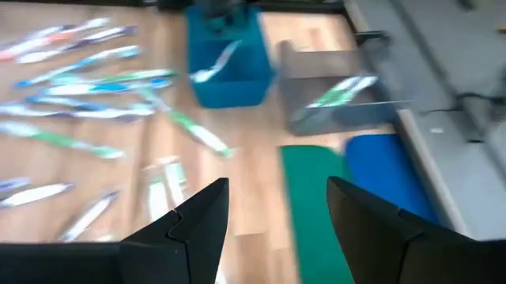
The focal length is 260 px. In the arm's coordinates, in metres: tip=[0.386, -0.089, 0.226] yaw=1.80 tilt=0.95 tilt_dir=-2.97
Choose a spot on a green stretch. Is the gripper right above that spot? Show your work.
Green stretch: at (311, 162)
Where the gripper would land: (251, 265)
Gap right in the image ≈ 0.088 m
Gap up in the image ≈ 0.142 m
Image right, in the arm's axes = (cos(yaw), sin(yaw)) = (cos(1.80), sin(1.80)) = (-0.227, 0.974)
Image up, in the arm's axes = (-sin(yaw), cos(yaw)) = (-0.974, -0.227)
Move = gap right × image right + gap up × image up = 0.088 × (-0.227, 0.974) + 0.142 × (-0.974, -0.227) = (-0.158, 0.053) m
Goal = tip + move = (0.386, -0.089) + (-0.158, 0.053) = (0.228, -0.036) m
Length of the move = √((-0.158)² + 0.053²) = 0.167 m
Lined up (within 0.02 m)? 0.167 ≥ 0.02, so no
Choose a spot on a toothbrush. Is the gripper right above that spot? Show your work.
Toothbrush: at (14, 128)
Where the gripper would land: (251, 265)
Gap right in the image ≈ -0.336 m
Gap up in the image ≈ 0.165 m
Image right, in the arm's axes = (cos(yaw), sin(yaw)) = (cos(1.80), sin(1.80)) = (-0.227, 0.974)
Image up, in the arm's axes = (-sin(yaw), cos(yaw)) = (-0.974, -0.227)
Move = gap right × image right + gap up × image up = -0.336 × (-0.227, 0.974) + 0.165 × (-0.974, -0.227) = (-0.084, -0.365) m
Goal = tip + move = (0.386, -0.089) + (-0.084, -0.365) = (0.302, -0.454) m
Length of the move = √((-0.084)² + (-0.365)²) = 0.375 m
Lined up (within 0.02 m)? 0.375 ≥ 0.02, so no
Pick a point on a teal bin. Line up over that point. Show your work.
Teal bin: at (236, 87)
Where the gripper would land: (251, 265)
Gap right in the image ≈ -0.031 m
Gap up in the image ≈ 0.225 m
Image right, in the arm's axes = (cos(yaw), sin(yaw)) = (cos(1.80), sin(1.80)) = (-0.227, 0.974)
Image up, in the arm's axes = (-sin(yaw), cos(yaw)) = (-0.974, -0.227)
Move = gap right × image right + gap up × image up = -0.031 × (-0.227, 0.974) + 0.225 × (-0.974, -0.227) = (-0.212, -0.081) m
Goal = tip + move = (0.386, -0.089) + (-0.212, -0.081) = (0.174, -0.170) m
Length of the move = √((-0.212)² + (-0.081)²) = 0.227 m
Lined up before the move (within 0.02 m)? 0.227 ≥ 0.02, so no
